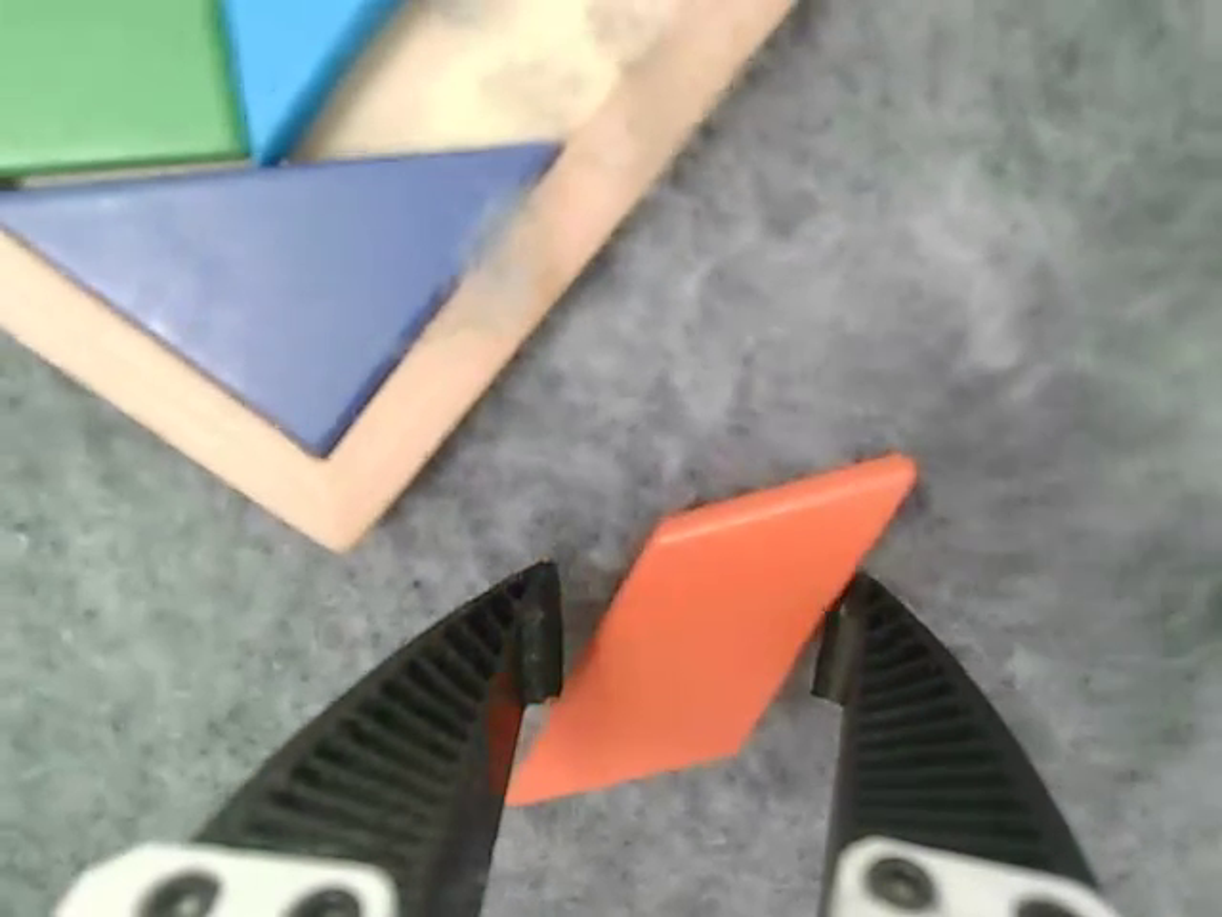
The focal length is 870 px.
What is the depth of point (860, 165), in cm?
11.2
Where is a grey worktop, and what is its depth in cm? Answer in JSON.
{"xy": [993, 287], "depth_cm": 11.7}
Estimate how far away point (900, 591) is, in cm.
13.1
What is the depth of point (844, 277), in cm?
11.6
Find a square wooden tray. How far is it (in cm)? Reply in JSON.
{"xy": [485, 356], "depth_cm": 11.3}
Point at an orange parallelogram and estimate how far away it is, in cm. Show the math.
Position in the image: (736, 591)
Opposite edges: (626, 578), (783, 680)
Apparent size = sqrt((783 - 626)^2 + (680 - 578)^2) = 187 px
Actual size: about 2.8 cm
Depth = focal length * actual size / apparent size = 870 * 2.8 / 187 = 13.0 cm
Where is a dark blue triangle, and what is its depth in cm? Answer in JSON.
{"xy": [268, 268], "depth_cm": 11.0}
